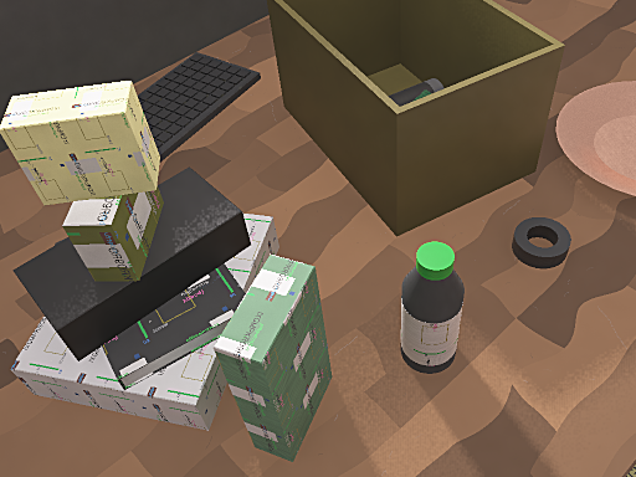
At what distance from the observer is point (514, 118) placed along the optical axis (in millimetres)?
660

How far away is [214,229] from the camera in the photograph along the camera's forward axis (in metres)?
0.565

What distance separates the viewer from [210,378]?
1.791ft

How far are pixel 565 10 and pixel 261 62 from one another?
496mm

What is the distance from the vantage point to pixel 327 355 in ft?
1.799

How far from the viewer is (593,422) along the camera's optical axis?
1.732 ft

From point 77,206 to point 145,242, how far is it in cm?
7.2

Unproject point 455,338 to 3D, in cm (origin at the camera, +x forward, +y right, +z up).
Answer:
(54.8, 12.4, -9.0)

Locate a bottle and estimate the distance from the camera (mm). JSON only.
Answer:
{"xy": [431, 309], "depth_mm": 502}

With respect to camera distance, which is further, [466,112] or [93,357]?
[466,112]

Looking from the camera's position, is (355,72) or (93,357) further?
(355,72)

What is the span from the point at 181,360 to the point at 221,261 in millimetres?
103

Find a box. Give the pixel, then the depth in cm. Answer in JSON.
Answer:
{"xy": [277, 355], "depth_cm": 43.0}

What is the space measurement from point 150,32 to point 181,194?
59.8cm

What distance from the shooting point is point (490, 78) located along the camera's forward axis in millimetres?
601

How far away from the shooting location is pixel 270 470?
527mm

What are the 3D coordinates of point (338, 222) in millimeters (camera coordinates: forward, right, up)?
(720, 24, 18)

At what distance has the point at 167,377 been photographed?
54.1cm
